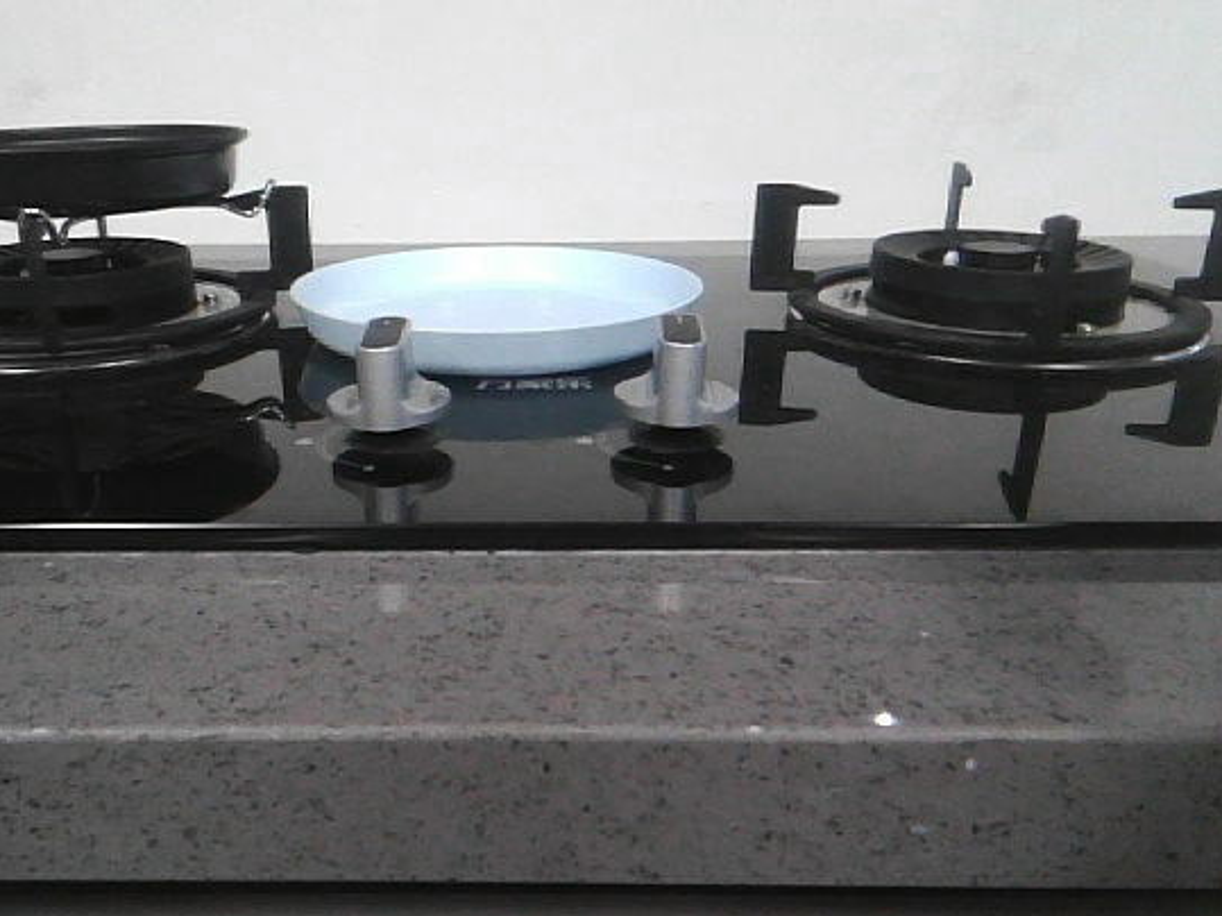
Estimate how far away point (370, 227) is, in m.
0.786
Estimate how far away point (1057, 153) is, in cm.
76.0
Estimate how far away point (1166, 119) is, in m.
0.750
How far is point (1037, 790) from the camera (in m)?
0.236
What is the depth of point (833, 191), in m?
0.766
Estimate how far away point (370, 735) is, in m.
0.234
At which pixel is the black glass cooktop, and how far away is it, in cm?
(518, 463), 85.2 cm
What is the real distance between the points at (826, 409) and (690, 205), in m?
0.182
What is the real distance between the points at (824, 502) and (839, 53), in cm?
31.4
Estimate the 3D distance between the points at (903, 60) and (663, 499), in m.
0.533
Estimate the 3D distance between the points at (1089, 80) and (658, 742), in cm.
71.5
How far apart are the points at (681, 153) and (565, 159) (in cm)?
7.9
